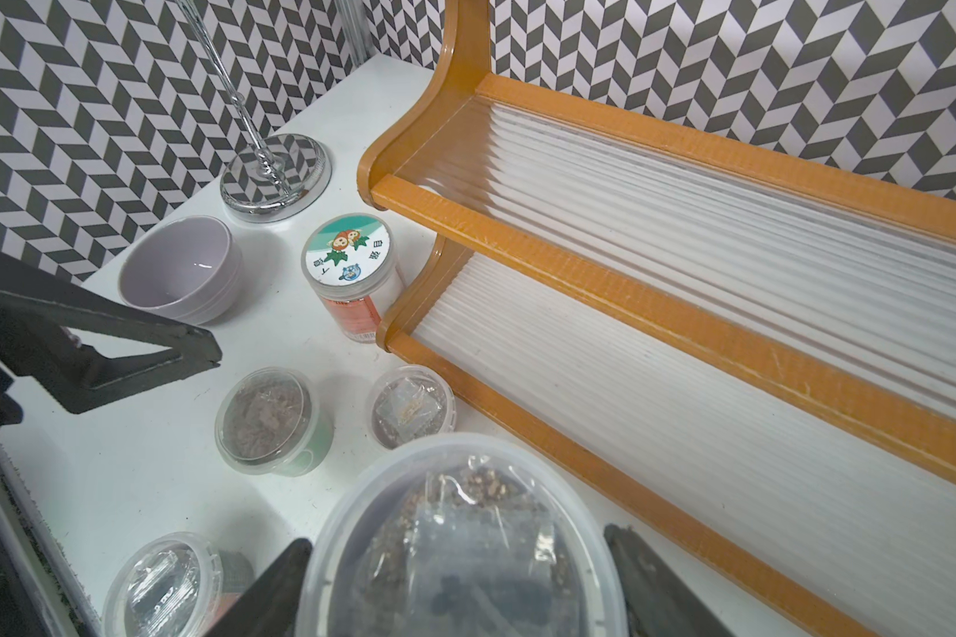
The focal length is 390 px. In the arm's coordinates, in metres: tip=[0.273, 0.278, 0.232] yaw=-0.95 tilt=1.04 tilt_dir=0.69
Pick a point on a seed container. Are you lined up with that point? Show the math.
Seed container: pixel (463, 554)
Where the gripper would land, going straight down: (452, 548)
Offset right in the image: about 0.002 m
Offset up in the image: about -0.002 m
Image right, in the arm's axes = (cos(yaw), sin(yaw)) = (cos(-0.95), sin(-0.95)) = (0.582, -0.813)
Image up, in the arm's axes = (-sin(yaw), cos(yaw)) = (0.813, 0.582)
Move = offset right * image right + offset up * image up = 0.002 * (0.582, -0.813) + (-0.002) * (0.813, 0.582) = (0.000, -0.003) m
New position = tip + move = (0.273, 0.278) + (0.000, -0.003) = (0.273, 0.275) m
Distance to move = sqrt(0.000^2 + (-0.003)^2) = 0.003 m
Lined up (within 0.02 m)? 0.003 < 0.02, so yes
